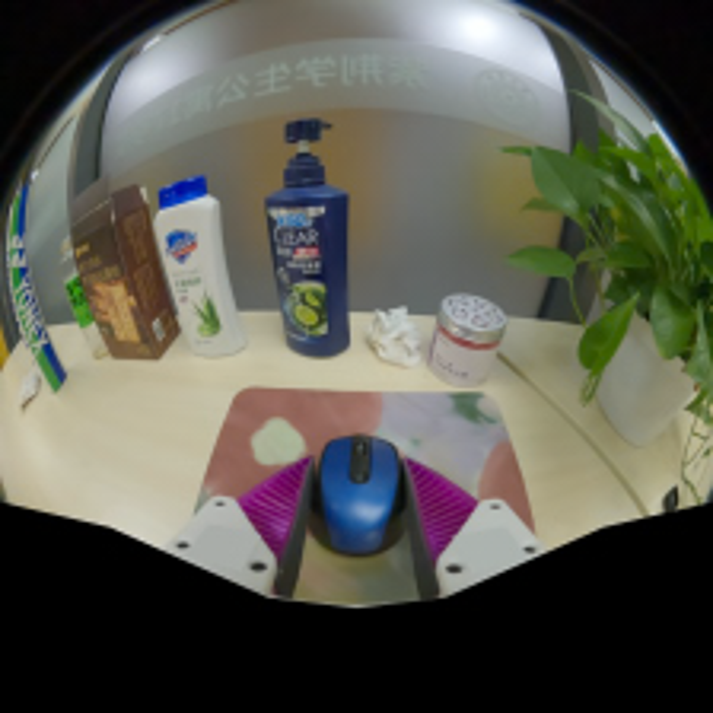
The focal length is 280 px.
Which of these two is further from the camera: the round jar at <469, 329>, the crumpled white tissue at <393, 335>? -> the crumpled white tissue
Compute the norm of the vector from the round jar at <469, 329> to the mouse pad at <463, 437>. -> ~9.4cm
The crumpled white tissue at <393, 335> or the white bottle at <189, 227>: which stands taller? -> the white bottle
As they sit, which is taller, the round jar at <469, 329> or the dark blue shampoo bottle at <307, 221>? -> the dark blue shampoo bottle
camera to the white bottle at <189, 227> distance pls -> ~20.8cm
